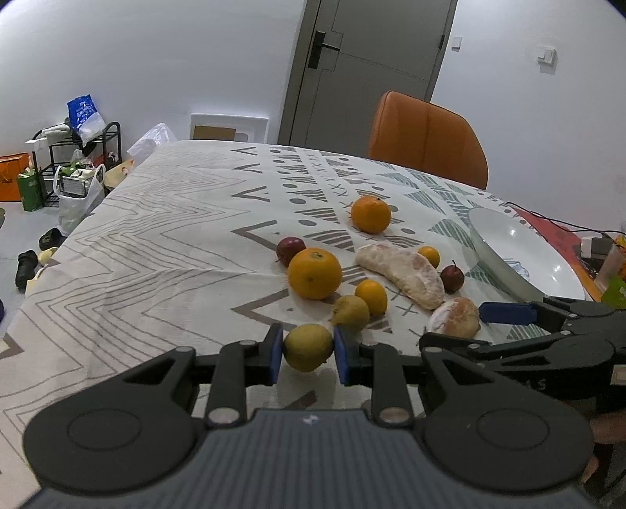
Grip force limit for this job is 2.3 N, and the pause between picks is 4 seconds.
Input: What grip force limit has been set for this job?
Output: 2.3 N
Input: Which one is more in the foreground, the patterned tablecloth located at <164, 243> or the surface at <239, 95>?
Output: The patterned tablecloth located at <164, 243>.
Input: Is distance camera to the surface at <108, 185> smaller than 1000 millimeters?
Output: no
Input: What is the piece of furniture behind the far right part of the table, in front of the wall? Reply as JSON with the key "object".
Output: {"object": "chair"}
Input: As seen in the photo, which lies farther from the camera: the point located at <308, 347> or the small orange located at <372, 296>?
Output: The more distant is the small orange.
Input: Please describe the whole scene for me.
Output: A table in a white-walled room has several pieces of fruit or fruit-like items and a white dish on it. Black gripper parts are visible in the foreground. Behind the table there is a closed grey door, and a small rack with bags stands to the left.
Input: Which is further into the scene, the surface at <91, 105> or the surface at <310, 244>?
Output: The surface at <91, 105> sits farther back.
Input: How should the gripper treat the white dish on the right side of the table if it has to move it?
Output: Grip it gently by the rim and keep it level so it doesn't slip or chip.
